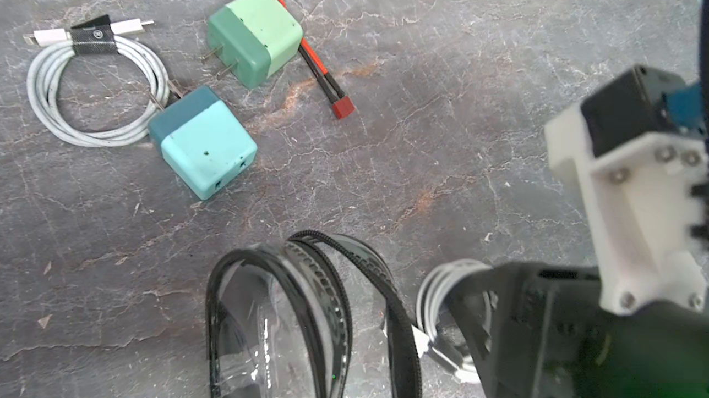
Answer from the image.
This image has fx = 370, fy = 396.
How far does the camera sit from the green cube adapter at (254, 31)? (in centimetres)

22.2 centimetres

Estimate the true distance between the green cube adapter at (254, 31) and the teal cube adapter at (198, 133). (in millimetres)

72 millimetres

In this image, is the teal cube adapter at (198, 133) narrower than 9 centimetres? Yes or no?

Yes

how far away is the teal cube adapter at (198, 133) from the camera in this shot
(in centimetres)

19.7 centimetres

